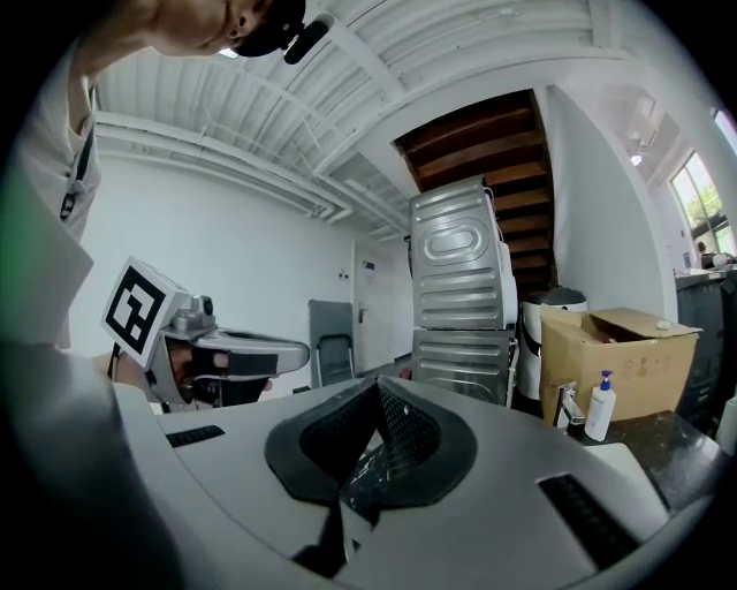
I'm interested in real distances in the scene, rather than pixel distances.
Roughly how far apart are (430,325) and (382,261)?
2429mm

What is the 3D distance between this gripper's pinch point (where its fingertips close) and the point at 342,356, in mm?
2115

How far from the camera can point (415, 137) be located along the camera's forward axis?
49.27 inches

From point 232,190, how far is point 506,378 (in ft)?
8.648

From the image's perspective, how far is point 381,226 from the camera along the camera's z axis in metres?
2.823

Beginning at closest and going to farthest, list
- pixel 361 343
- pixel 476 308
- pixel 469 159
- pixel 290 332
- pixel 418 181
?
pixel 476 308
pixel 469 159
pixel 418 181
pixel 290 332
pixel 361 343

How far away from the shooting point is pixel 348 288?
249.5 cm

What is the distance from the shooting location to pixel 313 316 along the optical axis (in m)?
1.816

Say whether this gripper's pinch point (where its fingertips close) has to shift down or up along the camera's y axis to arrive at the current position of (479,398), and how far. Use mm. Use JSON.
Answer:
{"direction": "down", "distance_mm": 452}

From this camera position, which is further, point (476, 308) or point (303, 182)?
point (303, 182)

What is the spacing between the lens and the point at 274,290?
5.531ft

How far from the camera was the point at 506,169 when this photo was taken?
1140mm

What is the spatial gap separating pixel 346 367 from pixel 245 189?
2.374 m

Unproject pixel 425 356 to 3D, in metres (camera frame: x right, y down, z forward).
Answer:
(0.277, 0.343, 0.893)

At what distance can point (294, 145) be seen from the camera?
134.9 centimetres

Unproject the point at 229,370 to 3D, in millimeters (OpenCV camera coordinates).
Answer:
(-123, 65, 115)

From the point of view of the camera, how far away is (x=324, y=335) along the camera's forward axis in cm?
188.2

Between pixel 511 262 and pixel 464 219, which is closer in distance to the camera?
pixel 464 219

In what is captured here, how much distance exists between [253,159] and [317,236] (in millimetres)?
1165

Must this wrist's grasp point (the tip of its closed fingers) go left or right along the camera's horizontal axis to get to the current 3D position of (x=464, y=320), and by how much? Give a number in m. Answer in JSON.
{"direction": "right", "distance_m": 0.445}

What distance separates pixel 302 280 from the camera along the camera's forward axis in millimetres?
1946

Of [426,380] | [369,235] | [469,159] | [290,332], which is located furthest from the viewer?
[369,235]

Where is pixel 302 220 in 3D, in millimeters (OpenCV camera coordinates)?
(-905, -914, 1996)

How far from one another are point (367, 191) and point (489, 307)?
1.704 metres

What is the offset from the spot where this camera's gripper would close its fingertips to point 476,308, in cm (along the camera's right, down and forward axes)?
(49.1, 1.7, 65.2)

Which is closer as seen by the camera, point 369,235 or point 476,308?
point 476,308

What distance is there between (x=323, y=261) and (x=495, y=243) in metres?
1.949
